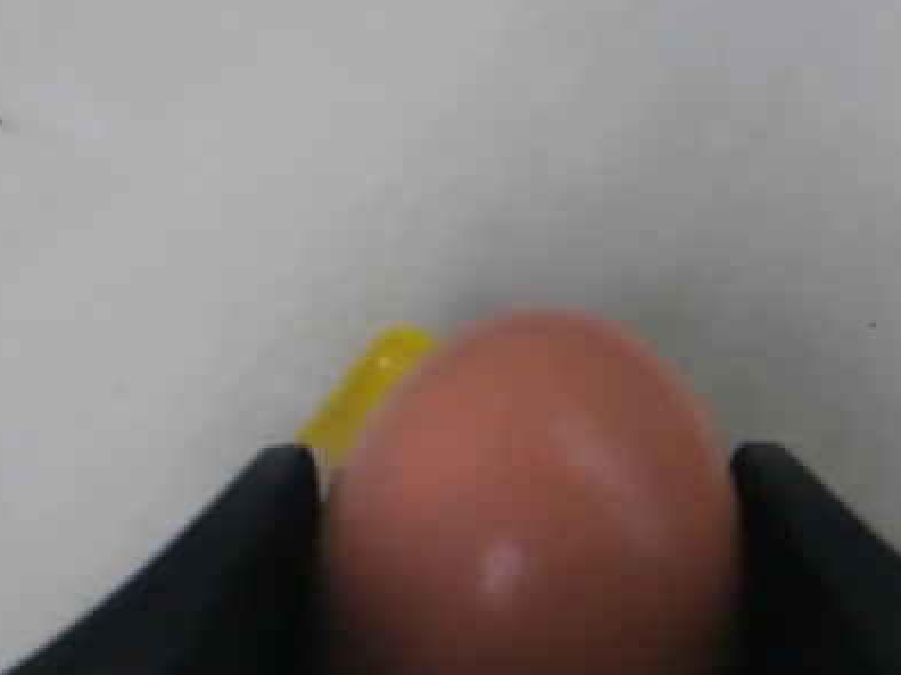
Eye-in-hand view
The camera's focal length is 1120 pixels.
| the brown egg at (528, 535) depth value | 94 mm. |
